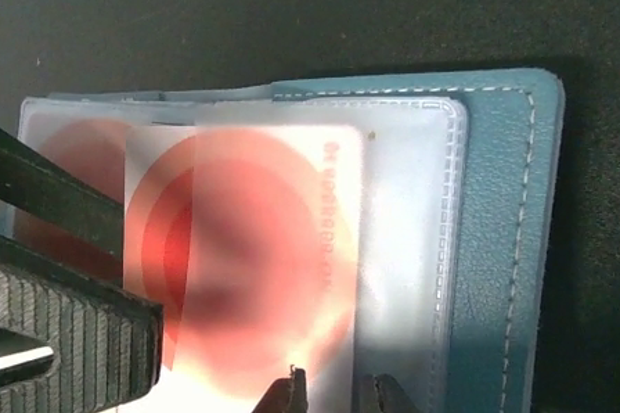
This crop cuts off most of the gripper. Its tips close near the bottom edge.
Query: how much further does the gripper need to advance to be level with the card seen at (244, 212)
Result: Around 0.021 m forward.
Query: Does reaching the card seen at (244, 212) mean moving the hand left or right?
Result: Looks like left.
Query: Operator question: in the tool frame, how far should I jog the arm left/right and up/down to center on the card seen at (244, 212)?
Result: It's 0.017 m left and 0.028 m up in the gripper's frame.
